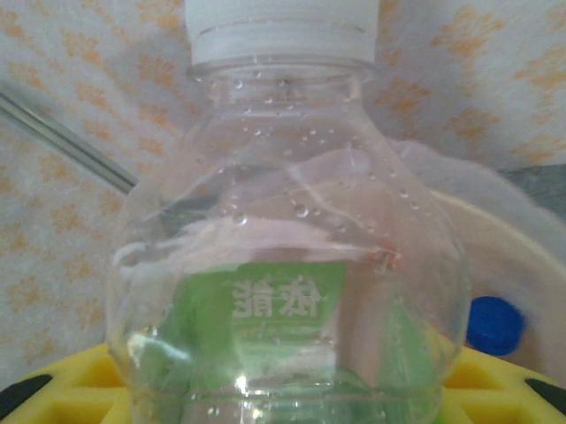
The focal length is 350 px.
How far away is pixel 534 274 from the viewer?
0.479ft

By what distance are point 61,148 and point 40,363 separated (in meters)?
0.374

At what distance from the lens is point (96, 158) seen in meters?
0.659

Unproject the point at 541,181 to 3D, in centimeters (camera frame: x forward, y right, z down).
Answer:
(43.8, 32.7, -3.5)

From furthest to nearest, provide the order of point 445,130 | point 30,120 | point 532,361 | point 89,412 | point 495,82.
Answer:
point 30,120
point 445,130
point 495,82
point 532,361
point 89,412

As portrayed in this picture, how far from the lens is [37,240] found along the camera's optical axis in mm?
589

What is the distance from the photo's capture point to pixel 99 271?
0.683 m

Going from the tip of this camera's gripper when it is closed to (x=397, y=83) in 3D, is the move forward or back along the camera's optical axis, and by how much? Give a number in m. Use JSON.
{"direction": "forward", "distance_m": 0.292}

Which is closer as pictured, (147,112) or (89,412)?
(89,412)

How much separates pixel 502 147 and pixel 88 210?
70.6cm

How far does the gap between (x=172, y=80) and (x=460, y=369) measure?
473 millimetres

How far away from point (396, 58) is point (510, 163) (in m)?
0.230

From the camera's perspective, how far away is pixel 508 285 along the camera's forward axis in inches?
6.85

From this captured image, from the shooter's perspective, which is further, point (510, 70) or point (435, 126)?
point (435, 126)

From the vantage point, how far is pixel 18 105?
55.2 centimetres

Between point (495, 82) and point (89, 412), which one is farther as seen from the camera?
point (495, 82)

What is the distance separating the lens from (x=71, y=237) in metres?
0.638

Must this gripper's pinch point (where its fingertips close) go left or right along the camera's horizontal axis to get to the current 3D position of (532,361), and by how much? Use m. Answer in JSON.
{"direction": "right", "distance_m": 0.133}

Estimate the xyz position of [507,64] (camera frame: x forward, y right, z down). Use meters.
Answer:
(0.338, 0.218, -0.143)

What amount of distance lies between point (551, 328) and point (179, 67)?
0.440m

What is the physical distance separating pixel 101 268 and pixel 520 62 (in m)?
0.744

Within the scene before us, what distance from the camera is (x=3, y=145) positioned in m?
0.552

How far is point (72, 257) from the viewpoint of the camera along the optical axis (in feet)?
2.093

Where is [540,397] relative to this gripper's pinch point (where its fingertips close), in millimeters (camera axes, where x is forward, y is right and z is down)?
(-36, 42, -3)

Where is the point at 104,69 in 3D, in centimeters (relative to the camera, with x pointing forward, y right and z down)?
(46.1, -24.5, -18.9)

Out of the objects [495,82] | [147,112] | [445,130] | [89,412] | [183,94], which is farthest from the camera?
[147,112]

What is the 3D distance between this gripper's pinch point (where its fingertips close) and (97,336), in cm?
72.3
